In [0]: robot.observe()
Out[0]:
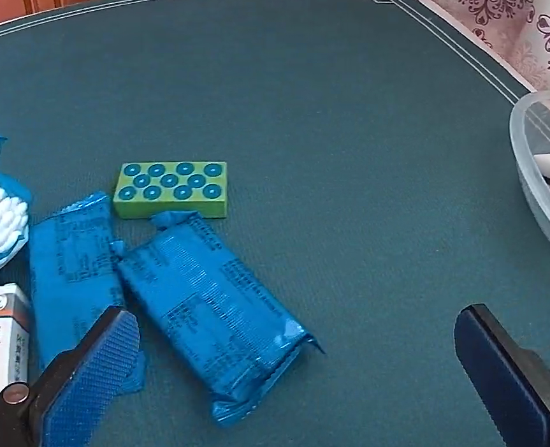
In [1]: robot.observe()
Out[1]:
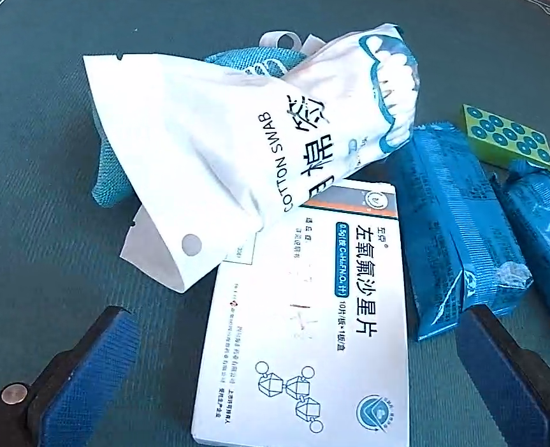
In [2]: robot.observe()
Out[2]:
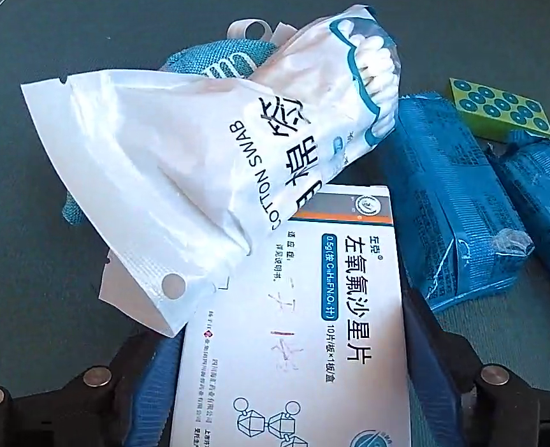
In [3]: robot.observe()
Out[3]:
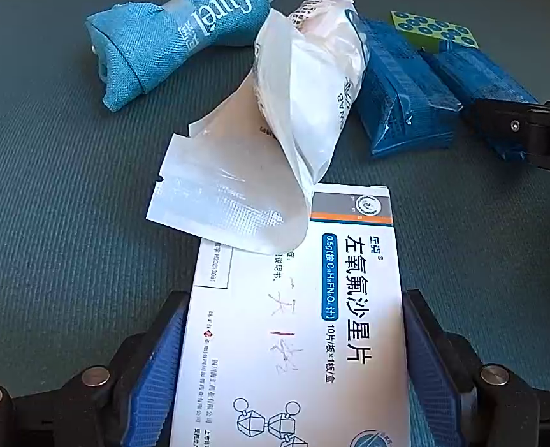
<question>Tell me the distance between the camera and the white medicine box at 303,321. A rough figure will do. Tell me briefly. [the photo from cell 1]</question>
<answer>It's 12 centimetres away.</answer>
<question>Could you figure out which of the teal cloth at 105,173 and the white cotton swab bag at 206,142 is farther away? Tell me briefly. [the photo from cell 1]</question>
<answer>The teal cloth is further away.</answer>
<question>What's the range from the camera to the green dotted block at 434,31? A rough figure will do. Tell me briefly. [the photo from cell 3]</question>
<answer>22 centimetres, roughly.</answer>
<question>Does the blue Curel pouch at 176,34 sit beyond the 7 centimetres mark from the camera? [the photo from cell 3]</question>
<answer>Yes.</answer>
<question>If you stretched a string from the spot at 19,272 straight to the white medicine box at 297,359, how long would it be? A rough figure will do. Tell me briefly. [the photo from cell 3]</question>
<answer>Roughly 11 centimetres.</answer>
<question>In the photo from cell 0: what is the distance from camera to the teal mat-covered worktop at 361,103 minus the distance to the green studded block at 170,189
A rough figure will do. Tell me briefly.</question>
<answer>The teal mat-covered worktop at 361,103 is 8 centimetres farther back.</answer>
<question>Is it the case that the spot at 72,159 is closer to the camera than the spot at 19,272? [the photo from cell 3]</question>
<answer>No.</answer>
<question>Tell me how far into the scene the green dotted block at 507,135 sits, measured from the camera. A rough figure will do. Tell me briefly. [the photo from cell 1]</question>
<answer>Looks like 19 centimetres.</answer>
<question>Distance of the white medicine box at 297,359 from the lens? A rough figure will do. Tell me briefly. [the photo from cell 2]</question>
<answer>Depth: 10 centimetres.</answer>
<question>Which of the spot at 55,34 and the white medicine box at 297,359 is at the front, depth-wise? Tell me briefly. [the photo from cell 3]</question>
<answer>The white medicine box at 297,359 is nearer.</answer>
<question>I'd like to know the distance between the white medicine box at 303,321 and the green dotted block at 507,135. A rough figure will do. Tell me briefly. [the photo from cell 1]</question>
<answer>About 16 centimetres.</answer>
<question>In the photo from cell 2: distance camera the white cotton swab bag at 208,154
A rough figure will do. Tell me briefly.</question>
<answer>9 centimetres, roughly.</answer>
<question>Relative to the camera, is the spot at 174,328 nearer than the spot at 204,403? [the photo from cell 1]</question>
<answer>No.</answer>
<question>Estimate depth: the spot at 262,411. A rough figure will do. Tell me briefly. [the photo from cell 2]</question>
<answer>Estimated at 9 centimetres.</answer>
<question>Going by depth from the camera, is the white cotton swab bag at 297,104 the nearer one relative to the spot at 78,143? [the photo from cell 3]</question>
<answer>Yes.</answer>
